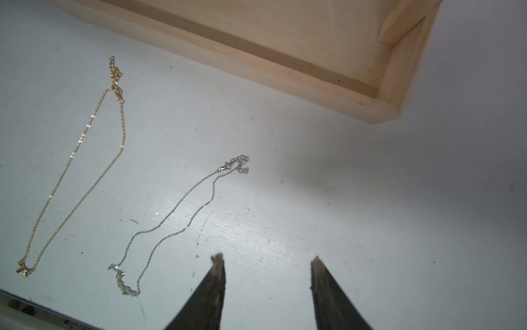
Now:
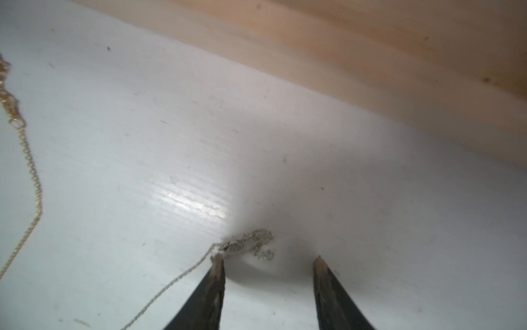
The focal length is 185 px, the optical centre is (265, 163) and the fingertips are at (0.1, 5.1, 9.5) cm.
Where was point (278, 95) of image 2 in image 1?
[249, 89]
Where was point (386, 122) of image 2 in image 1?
[300, 100]
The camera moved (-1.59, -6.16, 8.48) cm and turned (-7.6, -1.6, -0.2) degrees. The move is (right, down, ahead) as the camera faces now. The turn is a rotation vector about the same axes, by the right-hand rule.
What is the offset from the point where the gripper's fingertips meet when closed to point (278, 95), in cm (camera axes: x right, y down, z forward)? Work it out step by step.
Same point in image 1: (249, 89)
Lens distortion: small, but non-square pixels can throw off triangulation
Depth: about 8.0 cm
Right of the camera: about 0.6 cm
Down from the camera: about -2.7 cm
Offset = (right, down, depth) - fingertips = (0.6, -2.7, 8.0) - (0.1, 5.1, 9.5) = (0.5, -7.8, -1.5) cm
Between the fingers? no
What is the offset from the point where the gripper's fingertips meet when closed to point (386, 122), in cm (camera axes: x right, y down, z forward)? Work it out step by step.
Same point in image 1: (300, 100)
Lens distortion: small
Without the rotation = (300, 100) rotated by (7.6, 1.6, 0.2) degrees = (308, 71)
Disparity in x = 308 - 386 = -78 px
Pixels from centre = 308 - 265 = 43 px
Depth = (focal length * move right - pixels from centre * move ahead) / disparity = (185 * (-1.59) - 43 * 8.48) / (-78) = (-294.15 - 364.64) / (-78) = -658.79 / (-78) = 8.4 cm
Right of the camera = (x - centre x) * depth / focal length = (386 - 265) * 8.4 / 185 = 5.5 cm
Down from the camera = (y - centre y) * depth / focal length = (122 - 163) * 8.4 / 185 = -1.9 cm
Offset = (right, down, depth) - fingertips = (5.5, -1.9, 8.4) - (0.1, 5.1, 9.5) = (5.4, -7.0, -1.1) cm
Between the fingers? no
